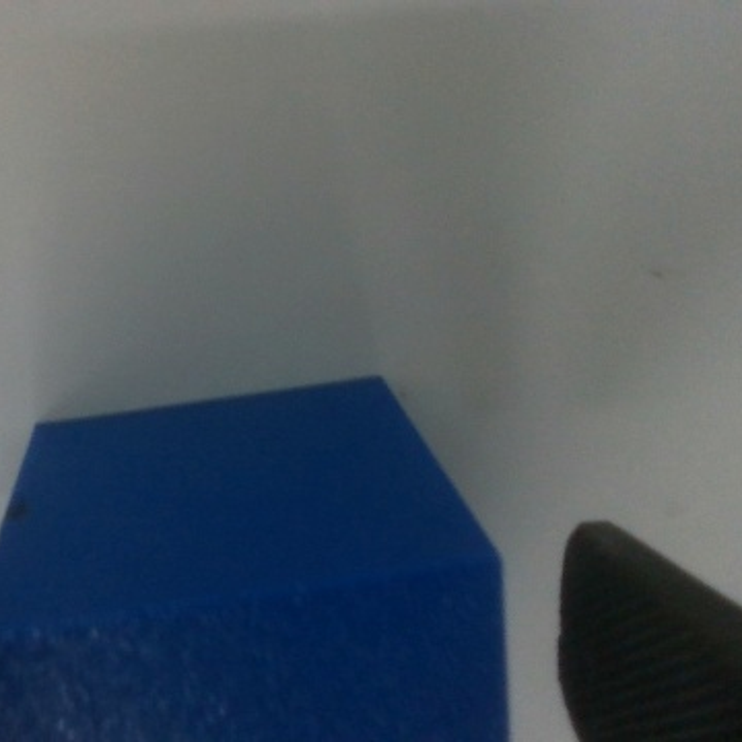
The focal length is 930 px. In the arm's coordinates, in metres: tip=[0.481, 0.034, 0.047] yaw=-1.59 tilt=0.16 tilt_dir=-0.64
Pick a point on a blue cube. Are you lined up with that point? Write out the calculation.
Blue cube: pixel (244, 584)
Going straight down, the gripper lands at: (294, 599)
Gap right in the picture ≈ -0.007 m
Gap up in the picture ≈ 0.015 m
Picture right, in the arm's axes = (cos(yaw), sin(yaw)) = (cos(-1.59), sin(-1.59)) = (-0.019, -1.000)
Picture up, in the arm's axes = (-sin(yaw), cos(yaw)) = (1.000, -0.019)
Move = gap right × picture right + gap up × picture up = -0.007 × (-0.019, -1.000) + 0.015 × (1.000, -0.019) = (0.015, 0.007) m
New position = tip + move = (0.481, 0.034) + (0.015, 0.007) = (0.496, 0.041) m
Length of the move = √(0.015² + 0.007²) = 0.017 m
Lined up (within 0.02 m)? 0.017 < 0.02, so yes
